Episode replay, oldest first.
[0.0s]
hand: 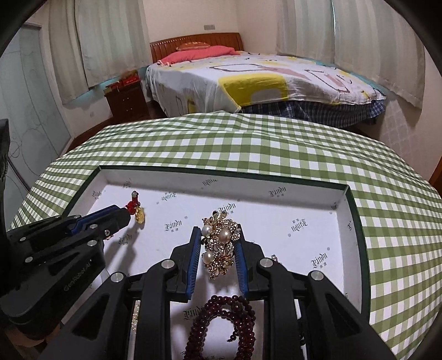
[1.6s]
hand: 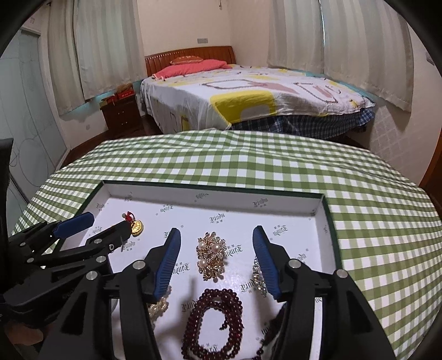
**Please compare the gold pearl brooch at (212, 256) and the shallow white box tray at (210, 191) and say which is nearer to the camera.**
gold pearl brooch

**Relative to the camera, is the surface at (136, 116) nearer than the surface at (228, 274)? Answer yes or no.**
no

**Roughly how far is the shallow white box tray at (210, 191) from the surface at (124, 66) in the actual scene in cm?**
235

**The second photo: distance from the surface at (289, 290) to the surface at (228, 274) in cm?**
10

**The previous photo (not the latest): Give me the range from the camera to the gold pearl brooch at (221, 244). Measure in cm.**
11

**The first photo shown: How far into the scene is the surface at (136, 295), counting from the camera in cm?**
6

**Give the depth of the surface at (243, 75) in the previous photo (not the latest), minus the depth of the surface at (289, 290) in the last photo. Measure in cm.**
33

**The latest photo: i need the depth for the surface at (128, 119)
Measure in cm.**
174

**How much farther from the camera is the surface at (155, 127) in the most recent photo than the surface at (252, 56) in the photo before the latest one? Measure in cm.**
51

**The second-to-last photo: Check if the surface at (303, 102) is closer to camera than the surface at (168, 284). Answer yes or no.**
no

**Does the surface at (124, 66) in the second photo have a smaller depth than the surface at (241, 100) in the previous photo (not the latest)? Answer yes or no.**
no

